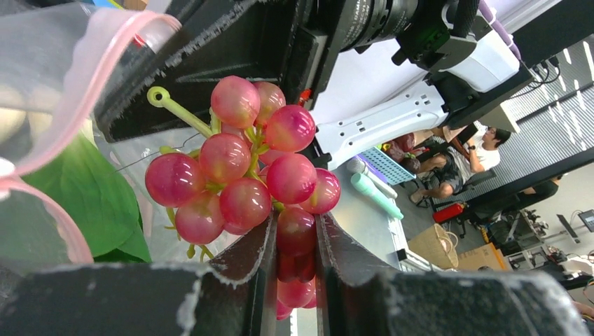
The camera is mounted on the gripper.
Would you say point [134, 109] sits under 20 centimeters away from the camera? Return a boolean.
True

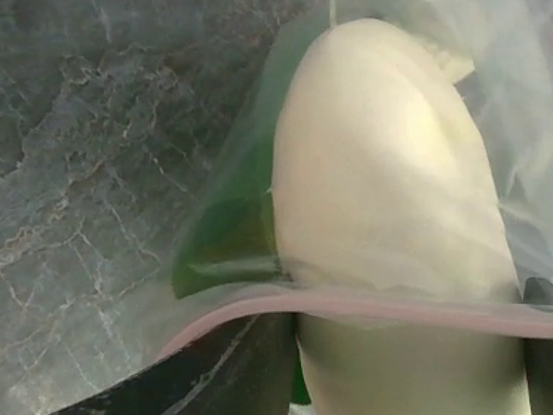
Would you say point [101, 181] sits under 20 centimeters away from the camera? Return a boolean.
False

